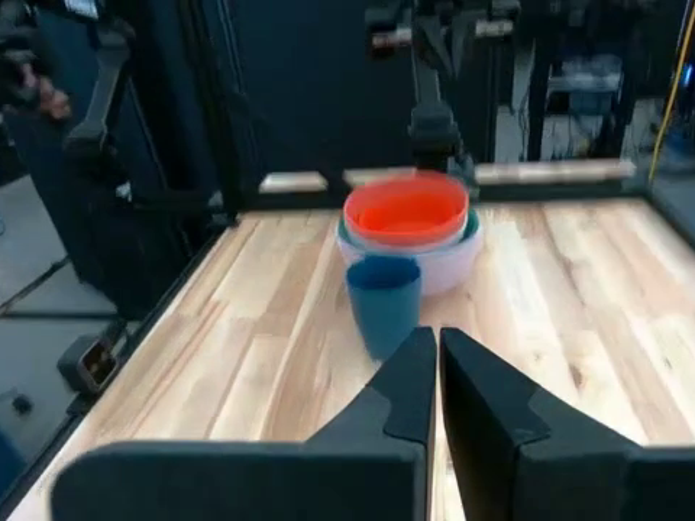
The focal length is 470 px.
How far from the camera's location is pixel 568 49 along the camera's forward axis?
2467 millimetres

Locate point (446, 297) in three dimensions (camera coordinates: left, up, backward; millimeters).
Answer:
(-129, -48, -598)

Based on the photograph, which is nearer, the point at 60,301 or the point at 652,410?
the point at 652,410

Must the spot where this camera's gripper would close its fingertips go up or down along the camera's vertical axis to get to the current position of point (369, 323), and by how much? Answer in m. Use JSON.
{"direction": "down", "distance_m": 0.044}

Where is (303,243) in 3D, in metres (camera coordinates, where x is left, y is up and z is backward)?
(0.069, 0.027, -0.768)

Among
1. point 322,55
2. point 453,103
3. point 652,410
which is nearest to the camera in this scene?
point 652,410

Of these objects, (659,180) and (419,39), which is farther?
(659,180)

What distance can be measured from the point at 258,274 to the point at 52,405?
1.640 meters

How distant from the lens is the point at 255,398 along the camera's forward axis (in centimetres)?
48.9

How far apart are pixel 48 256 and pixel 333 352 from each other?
10.119 feet

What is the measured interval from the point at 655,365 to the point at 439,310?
241 mm

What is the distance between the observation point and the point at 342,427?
60 mm

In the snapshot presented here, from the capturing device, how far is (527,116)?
274.1 cm

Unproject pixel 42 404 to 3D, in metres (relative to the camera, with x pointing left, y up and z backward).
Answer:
(1.167, -0.555, -1.902)

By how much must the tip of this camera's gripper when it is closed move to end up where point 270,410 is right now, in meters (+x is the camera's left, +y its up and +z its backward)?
(0.096, -0.130, -0.366)

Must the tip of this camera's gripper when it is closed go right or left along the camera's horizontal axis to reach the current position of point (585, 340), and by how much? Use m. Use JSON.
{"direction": "right", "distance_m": 0.243}

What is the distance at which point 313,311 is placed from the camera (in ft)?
1.985

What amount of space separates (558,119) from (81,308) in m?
2.783

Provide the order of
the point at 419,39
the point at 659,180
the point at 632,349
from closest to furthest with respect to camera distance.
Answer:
the point at 632,349
the point at 419,39
the point at 659,180

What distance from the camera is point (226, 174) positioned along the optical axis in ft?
2.786

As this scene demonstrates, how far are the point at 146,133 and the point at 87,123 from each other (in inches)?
35.83

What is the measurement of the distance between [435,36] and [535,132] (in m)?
2.454

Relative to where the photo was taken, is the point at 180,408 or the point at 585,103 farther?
the point at 585,103

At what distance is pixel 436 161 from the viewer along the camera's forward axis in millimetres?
790

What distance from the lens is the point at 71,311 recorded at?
8.085 feet

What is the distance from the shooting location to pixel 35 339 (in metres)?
2.287

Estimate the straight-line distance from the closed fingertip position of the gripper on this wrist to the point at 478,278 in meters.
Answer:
0.541
